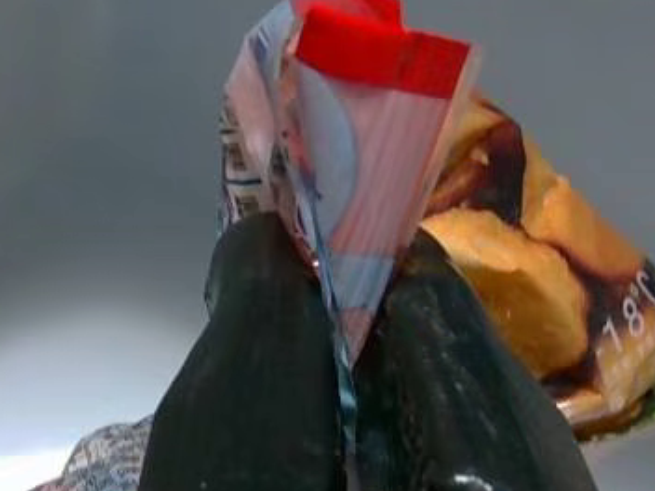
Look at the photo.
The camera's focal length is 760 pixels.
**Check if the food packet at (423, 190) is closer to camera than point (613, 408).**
yes

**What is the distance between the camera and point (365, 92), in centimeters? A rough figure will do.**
7 cm

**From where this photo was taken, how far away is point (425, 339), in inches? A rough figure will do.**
3 in

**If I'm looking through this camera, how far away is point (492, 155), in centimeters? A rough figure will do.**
11 cm

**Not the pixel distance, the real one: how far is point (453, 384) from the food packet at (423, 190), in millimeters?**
19 mm

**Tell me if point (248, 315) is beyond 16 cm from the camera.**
no

